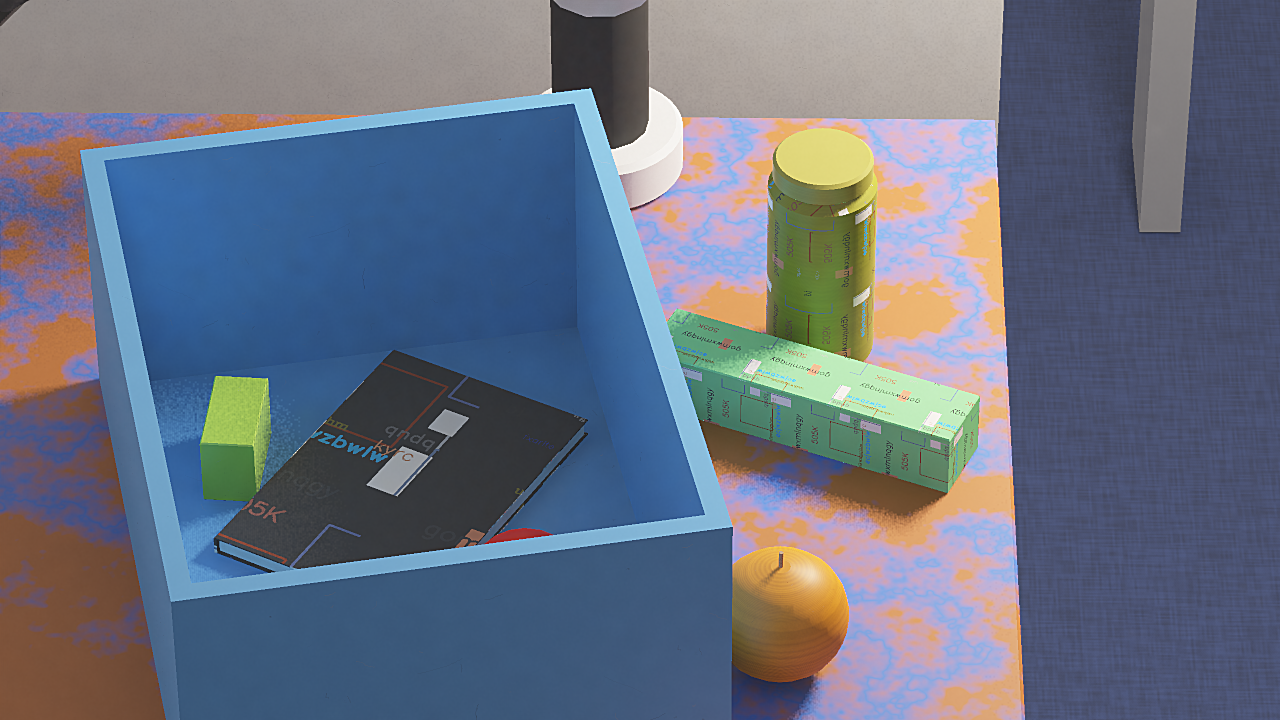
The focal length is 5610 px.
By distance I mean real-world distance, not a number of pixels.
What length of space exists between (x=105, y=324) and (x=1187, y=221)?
6.259ft

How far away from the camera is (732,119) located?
11.614 feet

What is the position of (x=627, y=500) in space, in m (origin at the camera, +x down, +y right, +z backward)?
(0.081, -0.007, -3.249)

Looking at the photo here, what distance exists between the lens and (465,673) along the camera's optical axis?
3.003m

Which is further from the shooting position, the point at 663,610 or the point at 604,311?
the point at 604,311

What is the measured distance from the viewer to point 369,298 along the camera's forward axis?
332.9 centimetres

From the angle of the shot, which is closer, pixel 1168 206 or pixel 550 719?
pixel 550 719

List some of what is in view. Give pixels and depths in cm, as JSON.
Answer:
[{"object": "box", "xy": [235, 438], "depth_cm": 322.7}, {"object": "jar", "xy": [822, 242], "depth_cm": 326.9}]

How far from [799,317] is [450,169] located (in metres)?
0.224

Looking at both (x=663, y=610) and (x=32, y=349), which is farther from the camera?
(x=32, y=349)

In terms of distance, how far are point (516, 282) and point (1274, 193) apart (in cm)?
174.9

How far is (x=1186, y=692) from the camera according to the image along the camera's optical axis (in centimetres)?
446.3

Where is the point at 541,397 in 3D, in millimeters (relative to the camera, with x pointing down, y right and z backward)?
(22, -58, -3322)

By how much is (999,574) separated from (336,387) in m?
0.420

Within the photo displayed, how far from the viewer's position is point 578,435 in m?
3.287

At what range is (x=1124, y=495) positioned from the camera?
465.1cm

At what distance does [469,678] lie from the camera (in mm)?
3005

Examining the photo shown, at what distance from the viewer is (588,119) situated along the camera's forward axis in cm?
325.6
